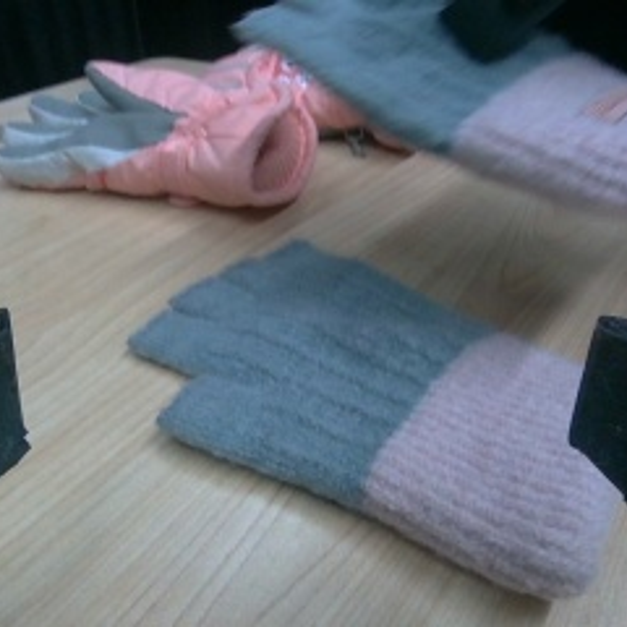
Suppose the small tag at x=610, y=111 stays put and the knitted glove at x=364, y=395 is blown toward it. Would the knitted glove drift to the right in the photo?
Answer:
yes
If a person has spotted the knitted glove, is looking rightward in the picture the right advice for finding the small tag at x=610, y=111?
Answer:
yes
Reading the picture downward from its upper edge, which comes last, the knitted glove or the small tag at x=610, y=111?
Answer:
the knitted glove
